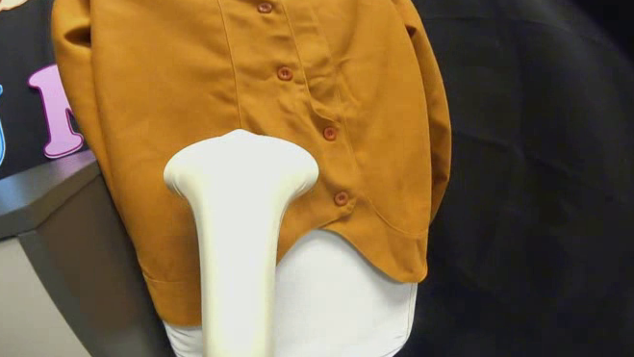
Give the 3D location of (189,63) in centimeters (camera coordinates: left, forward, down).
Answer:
(11.3, 27.6, -13.8)

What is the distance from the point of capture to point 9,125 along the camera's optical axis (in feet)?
1.759

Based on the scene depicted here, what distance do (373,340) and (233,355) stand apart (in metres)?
0.373

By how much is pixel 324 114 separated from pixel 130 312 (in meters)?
0.306

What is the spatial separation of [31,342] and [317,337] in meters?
0.330

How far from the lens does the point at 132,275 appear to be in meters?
0.272

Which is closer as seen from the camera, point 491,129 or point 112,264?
point 112,264

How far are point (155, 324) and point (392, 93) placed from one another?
43.1 cm

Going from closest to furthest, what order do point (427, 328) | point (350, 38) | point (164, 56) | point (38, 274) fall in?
1. point (38, 274)
2. point (164, 56)
3. point (350, 38)
4. point (427, 328)

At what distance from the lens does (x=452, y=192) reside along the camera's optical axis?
0.769 m

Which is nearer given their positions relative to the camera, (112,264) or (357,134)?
(112,264)

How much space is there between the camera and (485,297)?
0.677 metres

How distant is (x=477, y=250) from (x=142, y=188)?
0.742 metres

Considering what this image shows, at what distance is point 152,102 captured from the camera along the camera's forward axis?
26.2 centimetres

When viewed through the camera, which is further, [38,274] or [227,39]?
[227,39]

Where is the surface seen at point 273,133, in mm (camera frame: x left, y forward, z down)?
(41, 311, -52)

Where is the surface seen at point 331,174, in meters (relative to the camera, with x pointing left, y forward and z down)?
(-0.015, 0.334, -0.005)

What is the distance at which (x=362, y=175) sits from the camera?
1.157 ft

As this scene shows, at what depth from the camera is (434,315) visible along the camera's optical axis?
81.5 centimetres

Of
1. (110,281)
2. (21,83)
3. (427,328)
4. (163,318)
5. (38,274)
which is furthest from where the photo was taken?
(427,328)

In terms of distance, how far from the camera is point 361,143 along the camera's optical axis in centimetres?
35.1

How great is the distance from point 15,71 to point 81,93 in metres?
0.671

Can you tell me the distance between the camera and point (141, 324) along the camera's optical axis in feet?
0.848
